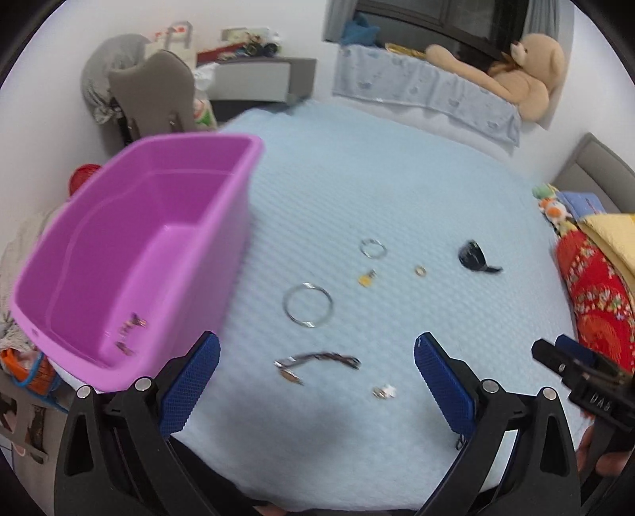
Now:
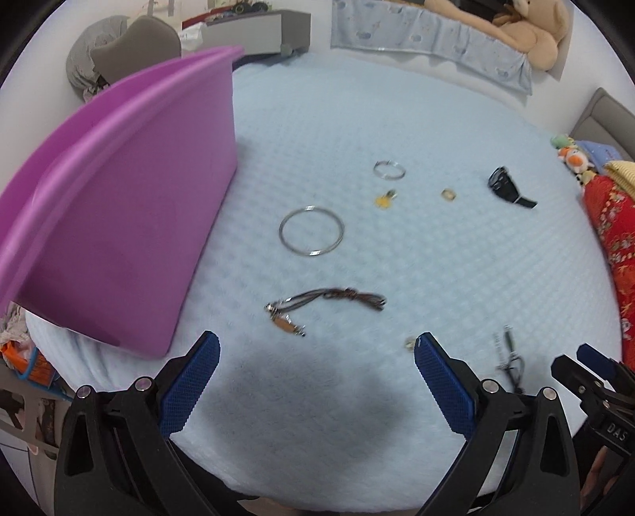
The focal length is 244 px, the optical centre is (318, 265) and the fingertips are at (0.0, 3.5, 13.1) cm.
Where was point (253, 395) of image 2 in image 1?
[265, 422]
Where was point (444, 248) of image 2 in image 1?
[410, 319]
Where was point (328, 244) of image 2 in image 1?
[320, 317]
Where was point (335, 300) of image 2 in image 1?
[325, 361]
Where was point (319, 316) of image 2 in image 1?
[313, 371]
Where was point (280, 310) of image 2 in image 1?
[286, 366]
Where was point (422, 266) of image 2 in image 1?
[390, 335]
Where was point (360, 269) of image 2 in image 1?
[343, 337]
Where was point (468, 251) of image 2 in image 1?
[430, 321]
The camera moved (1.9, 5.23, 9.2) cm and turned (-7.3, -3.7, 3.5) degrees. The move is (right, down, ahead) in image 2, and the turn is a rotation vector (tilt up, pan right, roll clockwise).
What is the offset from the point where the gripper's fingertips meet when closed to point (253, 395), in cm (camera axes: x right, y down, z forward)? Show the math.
Same point in image 1: (265, 422)
Lens distortion: large, but it mostly cancels out here
Without the rotation = (265, 422) rotated by (7.3, 3.7, -3.5) degrees = (292, 382)
Disparity in x = 292 - 253 = 39 px
Pixels from centre = 292 - 318 = -26 px
Depth = (focal length · move right - pixels from centre · move ahead) / disparity = (244 · 1.9 - (-26) · 9.2) / 39 = (463.6 - (-239.2)) / 39 = 702.8 / 39 = 18.0 cm
Right of the camera ≈ -5.5 cm
Down from the camera ≈ 11.0 cm
From the fingertips = (right, down, depth) - fingertips = (-5.5, 11.0, 18.0) - (0.0, 3.5, 13.1) = (-5.5, 7.5, 4.9) cm
Would the fingertips close on that exact spot? no
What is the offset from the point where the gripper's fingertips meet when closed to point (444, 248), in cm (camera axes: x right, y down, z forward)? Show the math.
Same point in image 1: (410, 319)
Lens distortion: too large to triangulate
Estimated depth ≈ 27.0 cm
Right of the camera ≈ 15.5 cm
Down from the camera ≈ -2.1 cm
From the fingertips = (right, down, depth) - fingertips = (15.5, -2.1, 27.0) - (0.0, 3.5, 13.1) = (15.5, -5.6, 13.9) cm
Would the fingertips close on that exact spot? no
